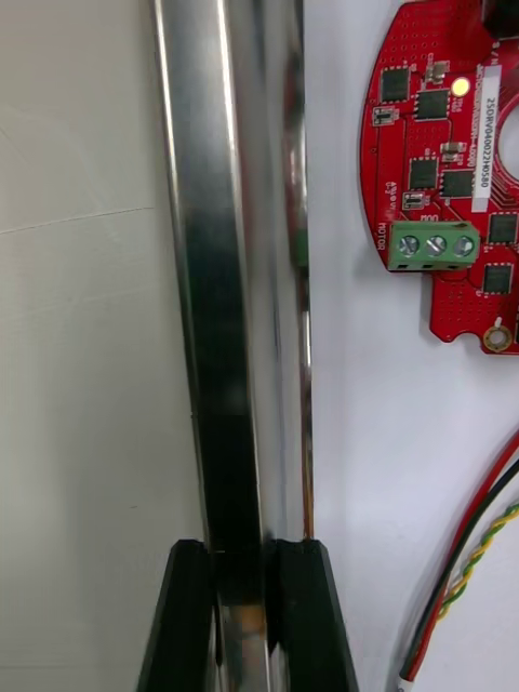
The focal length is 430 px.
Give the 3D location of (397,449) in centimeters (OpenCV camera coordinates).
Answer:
(3.7, 2.6, 10.8)

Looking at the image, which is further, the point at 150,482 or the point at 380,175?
the point at 150,482

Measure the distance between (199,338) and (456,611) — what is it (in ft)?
0.369

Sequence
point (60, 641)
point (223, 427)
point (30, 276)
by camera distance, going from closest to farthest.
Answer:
point (223, 427) → point (30, 276) → point (60, 641)

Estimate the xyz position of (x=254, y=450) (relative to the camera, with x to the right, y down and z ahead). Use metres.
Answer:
(0.001, 0.019, 0.079)

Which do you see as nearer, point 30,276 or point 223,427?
point 223,427

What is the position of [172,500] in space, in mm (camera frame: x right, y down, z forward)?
(-21, 42, 115)

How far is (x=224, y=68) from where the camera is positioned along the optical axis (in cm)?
6.3

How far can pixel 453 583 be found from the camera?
0.386 ft

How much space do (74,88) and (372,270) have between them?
0.250ft

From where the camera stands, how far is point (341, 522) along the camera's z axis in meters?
0.114

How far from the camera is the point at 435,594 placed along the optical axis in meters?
0.118

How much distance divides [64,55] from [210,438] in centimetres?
8.5

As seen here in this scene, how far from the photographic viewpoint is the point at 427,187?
0.295 ft

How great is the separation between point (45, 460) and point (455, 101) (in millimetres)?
128

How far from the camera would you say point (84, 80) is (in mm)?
90

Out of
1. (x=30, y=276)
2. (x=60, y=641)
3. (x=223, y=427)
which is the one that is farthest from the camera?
(x=60, y=641)

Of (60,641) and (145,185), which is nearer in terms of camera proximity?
(145,185)

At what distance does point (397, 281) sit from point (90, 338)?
0.244ft

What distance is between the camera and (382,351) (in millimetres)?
102

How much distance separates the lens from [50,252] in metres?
0.099

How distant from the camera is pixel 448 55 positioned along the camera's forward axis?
83 mm
